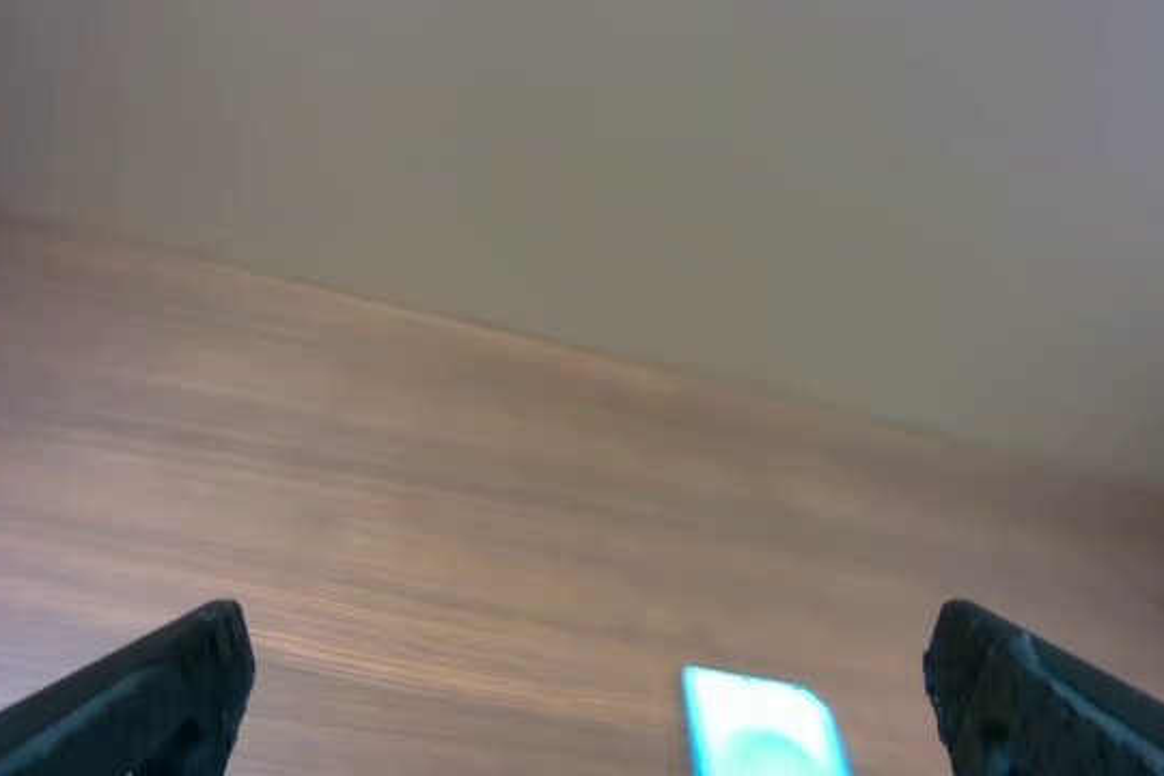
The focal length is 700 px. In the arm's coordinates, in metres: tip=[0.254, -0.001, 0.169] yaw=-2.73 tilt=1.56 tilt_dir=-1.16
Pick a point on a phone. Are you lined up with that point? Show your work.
Phone: pixel (766, 727)
Going straight down, the gripper lands: below the image
Error right in the image ≈ 0.133 m
Error up in the image ≈ 0.146 m
Image right, in the arm's axes = (cos(yaw), sin(yaw)) = (cos(-2.73), sin(-2.73)) = (-0.916, -0.400)
Image up, in the arm's axes = (-sin(yaw), cos(yaw)) = (0.400, -0.916)
Move = error right · image right + error up · image up = 0.133 · (-0.916, -0.400) + 0.146 · (0.400, -0.916) = (-0.063, -0.187) m
Goal = tip + move = (0.254, -0.001) + (-0.063, -0.187) = (0.191, -0.188) m
Distance to move = √((-0.063)² + (-0.187)²) = 0.197 m
Lined up (within 0.02 m)? 0.197 ≥ 0.02, so no
